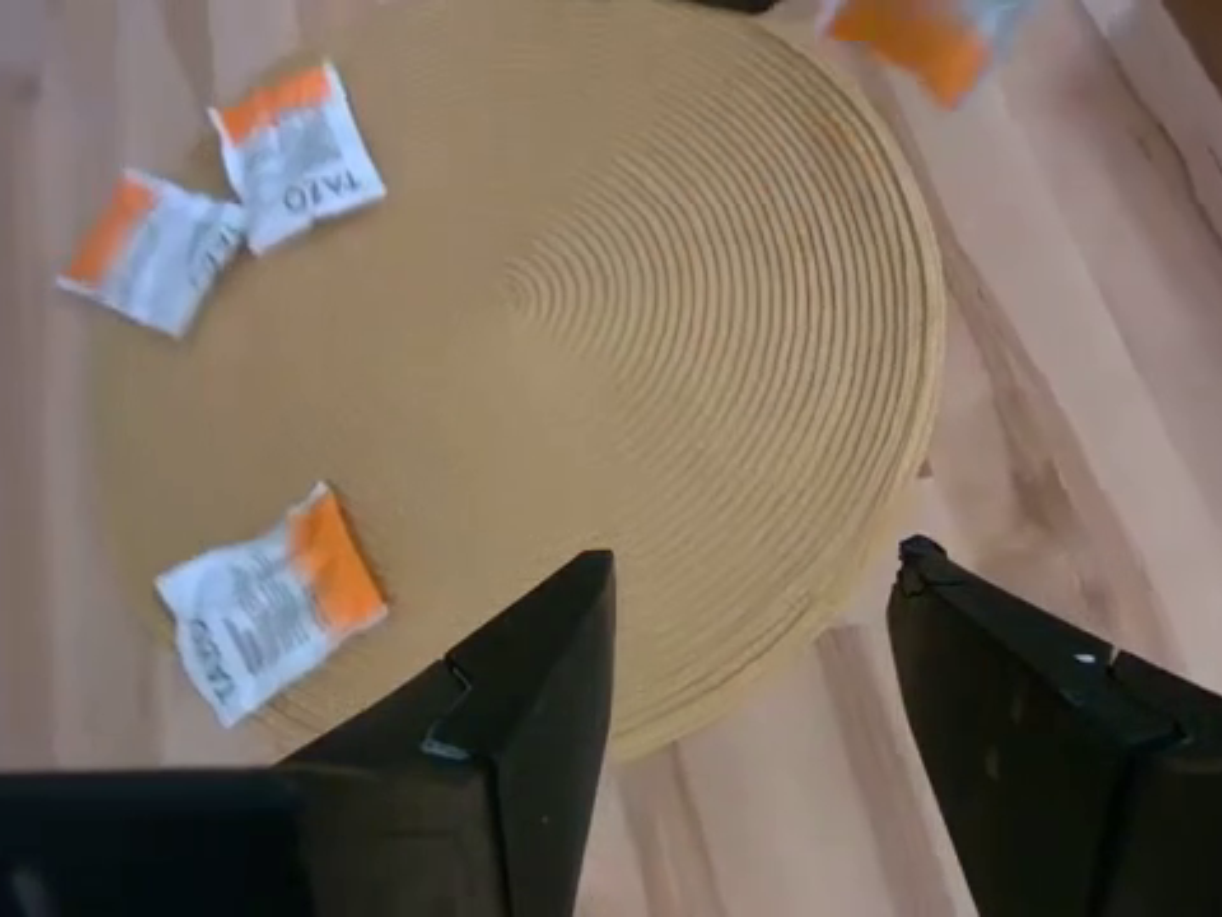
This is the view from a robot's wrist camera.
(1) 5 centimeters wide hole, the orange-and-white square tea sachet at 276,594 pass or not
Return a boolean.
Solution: False
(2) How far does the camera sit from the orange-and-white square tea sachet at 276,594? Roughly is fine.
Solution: Roughly 0.31 meters
